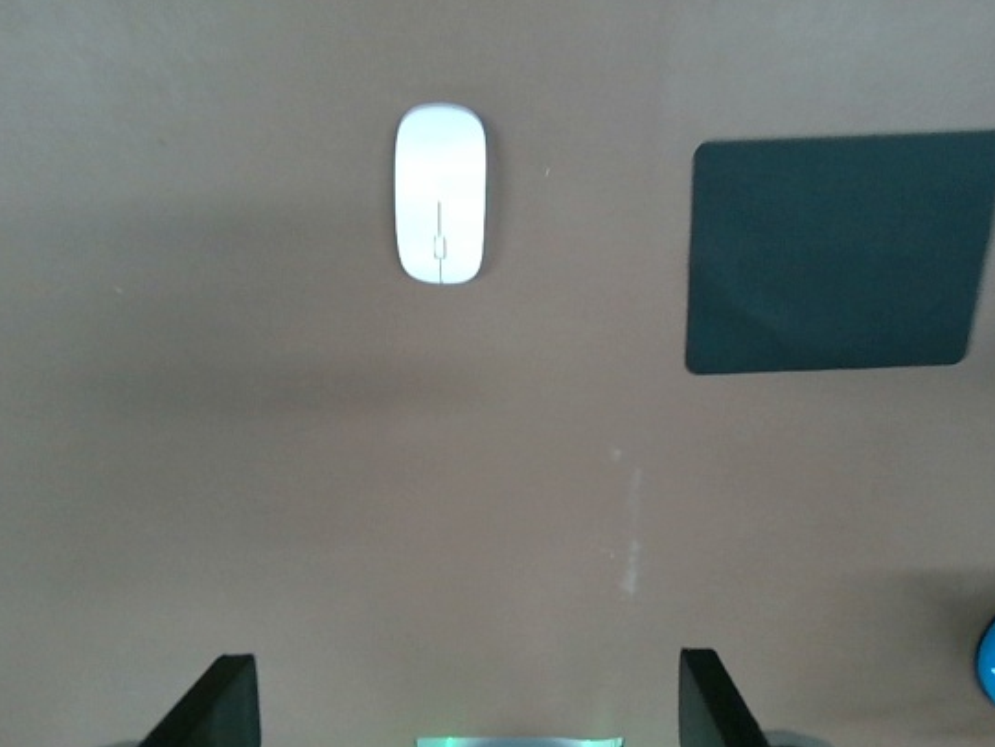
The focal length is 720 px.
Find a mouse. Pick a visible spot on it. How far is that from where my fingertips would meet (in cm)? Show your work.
Where the fingertips would meet: at (472, 664), depth ≈ 16.4 cm
Mouse: at (438, 194), depth ≈ 45.7 cm
Forward = object depth - fingertip depth = 45.7 - 16.4 = 29.3 cm
Right of the fingertips ≈ -4.0 cm
Down from the fingertips ≈ -19.1 cm
Total distance = sqrt(forward^2 + right^2 + down^2) = sqrt(29.3^2 + (-4.0)^2 + (-19.1)^2) = 35.2 cm
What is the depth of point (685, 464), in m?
0.547
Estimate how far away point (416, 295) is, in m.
0.496
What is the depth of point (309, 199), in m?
0.471
